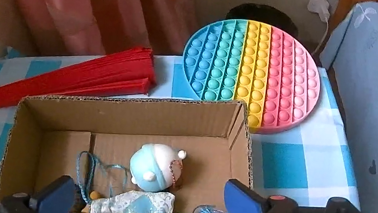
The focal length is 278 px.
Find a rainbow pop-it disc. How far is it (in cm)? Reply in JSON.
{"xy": [253, 74], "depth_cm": 33.5}
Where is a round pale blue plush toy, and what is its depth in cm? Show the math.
Location: (156, 168)
Edges: (129, 162), (181, 173)
Span in pixels = sqrt((181 - 129)**2 + (173 - 162)**2) = 53 px
True span ~ 4.9 cm
Distance from the camera = focal length * true span / span in pixels = 278 * 4.9 / 53 = 25.7 cm
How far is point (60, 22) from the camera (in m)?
0.421
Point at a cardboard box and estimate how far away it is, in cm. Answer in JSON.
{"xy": [123, 112], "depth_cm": 27.1}
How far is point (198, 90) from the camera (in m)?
0.331
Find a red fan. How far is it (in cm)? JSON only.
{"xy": [82, 82], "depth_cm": 34.5}
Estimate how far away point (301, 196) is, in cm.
26.0
